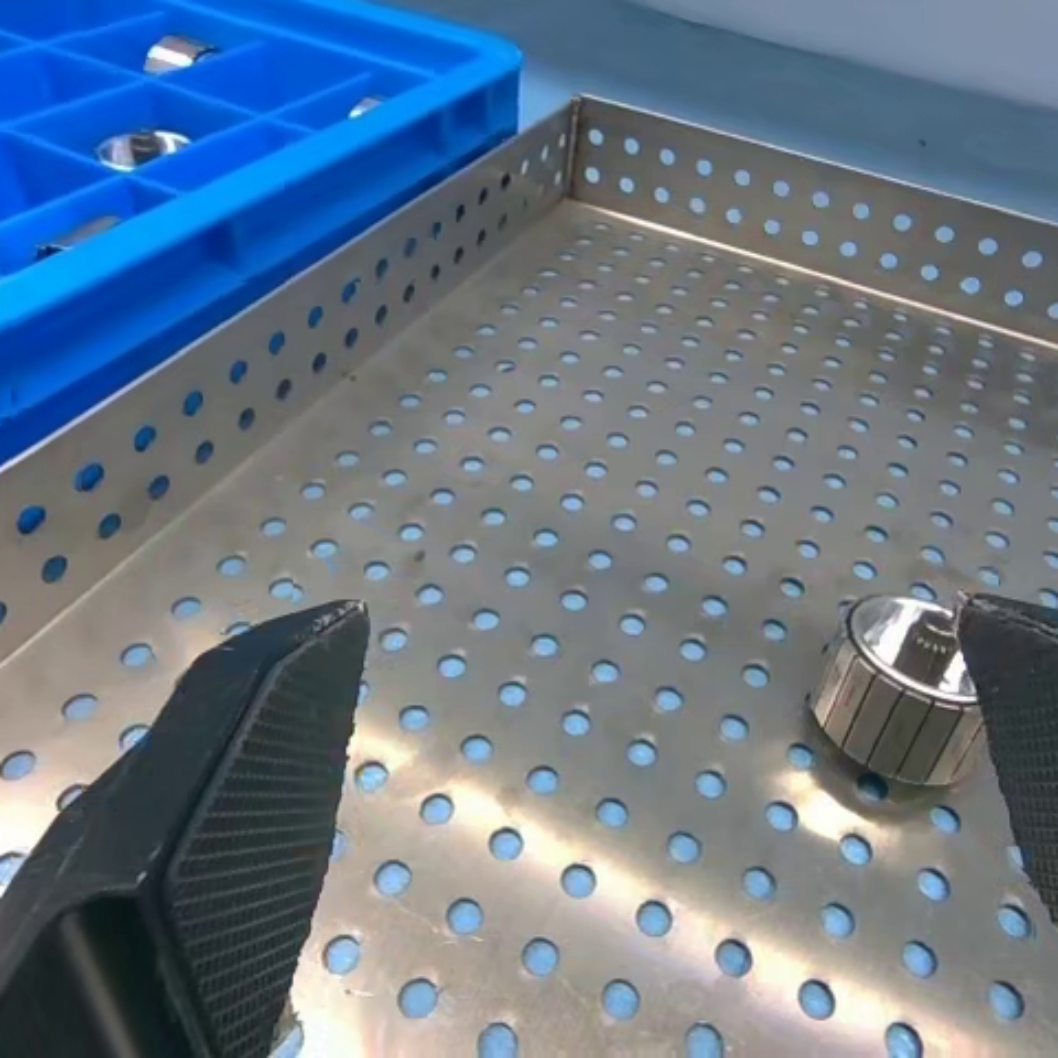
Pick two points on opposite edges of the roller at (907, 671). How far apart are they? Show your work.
Actual span ≈ 3.8 cm
Edges: (874, 772), (931, 603)
Span in pixels = √((931 - 874)² + (772 - 603)²) = 178 px
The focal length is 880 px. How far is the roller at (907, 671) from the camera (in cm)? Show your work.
Depth = focal length × actual span / span in pixels = 880 × 3.8 / 178 = 18.8 cm
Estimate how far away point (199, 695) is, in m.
0.073
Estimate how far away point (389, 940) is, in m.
0.157
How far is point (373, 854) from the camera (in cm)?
16.9
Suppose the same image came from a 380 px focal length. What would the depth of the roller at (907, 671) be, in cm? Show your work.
Depth = focal length × actual span / span in pixels = 380 × 3.8 / 178 = 8.1 cm
